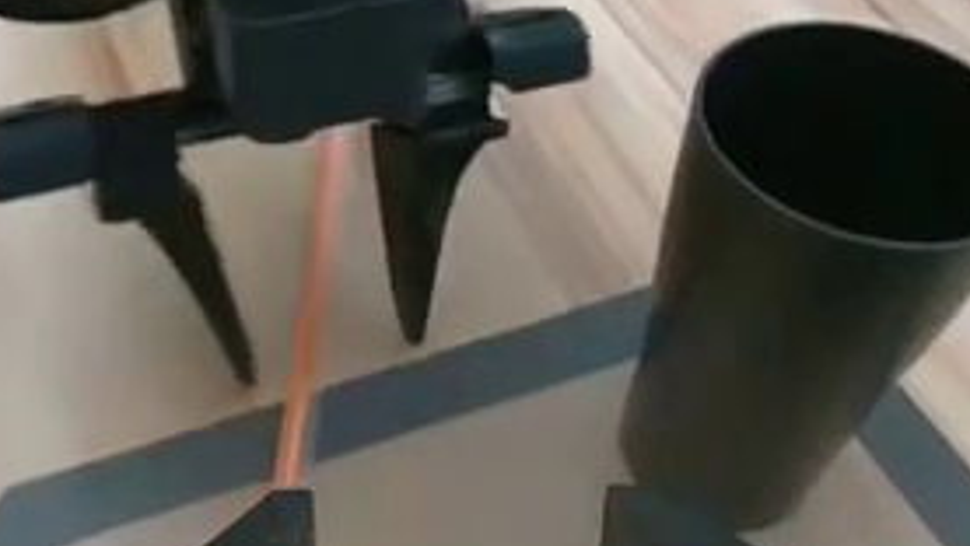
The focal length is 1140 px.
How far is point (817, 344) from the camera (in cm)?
25.5
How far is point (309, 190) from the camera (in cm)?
42.0
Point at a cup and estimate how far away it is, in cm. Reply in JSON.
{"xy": [831, 260], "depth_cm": 23.3}
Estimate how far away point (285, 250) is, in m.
0.401
